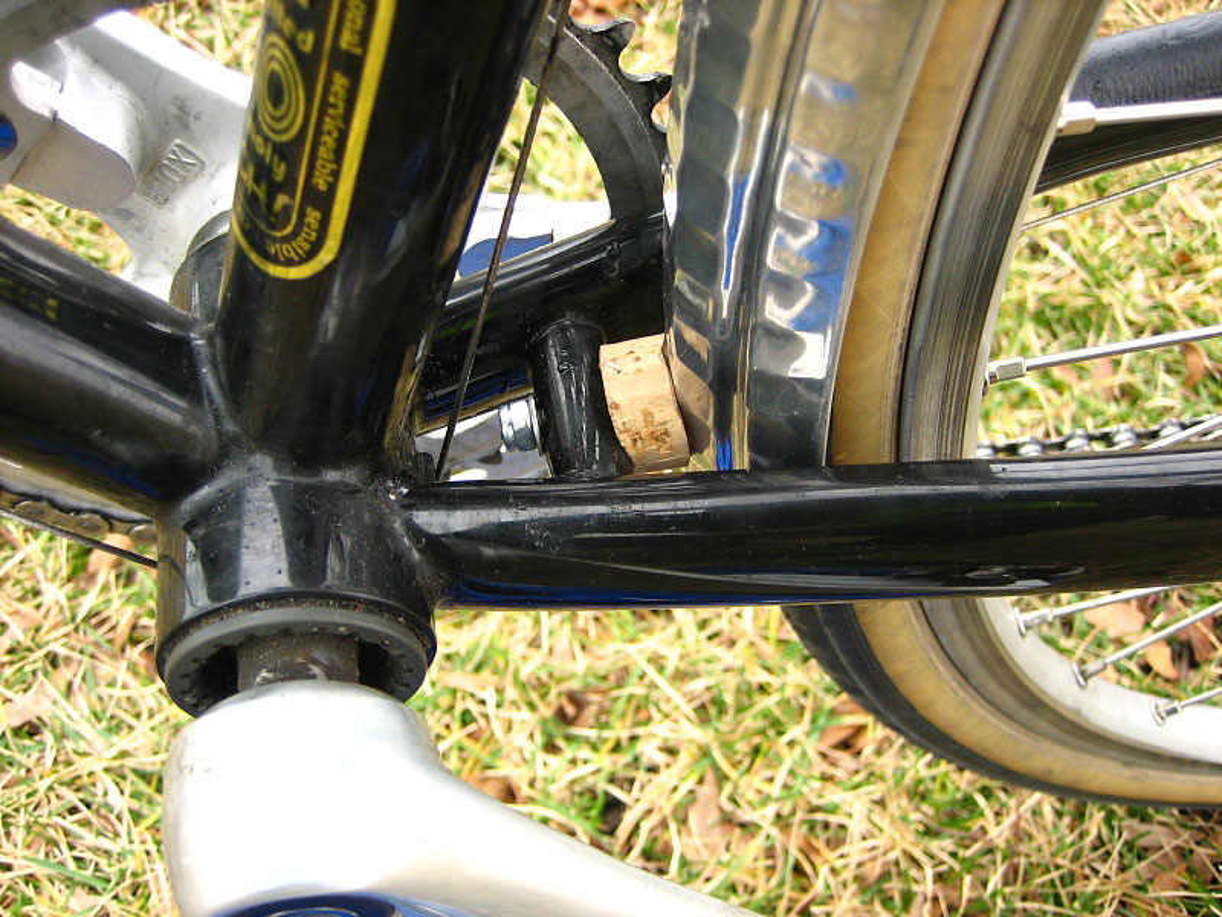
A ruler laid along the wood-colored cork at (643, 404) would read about 2.4 cm.
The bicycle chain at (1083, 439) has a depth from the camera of 45.3 cm.
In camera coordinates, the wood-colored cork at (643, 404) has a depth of 33.0 cm.
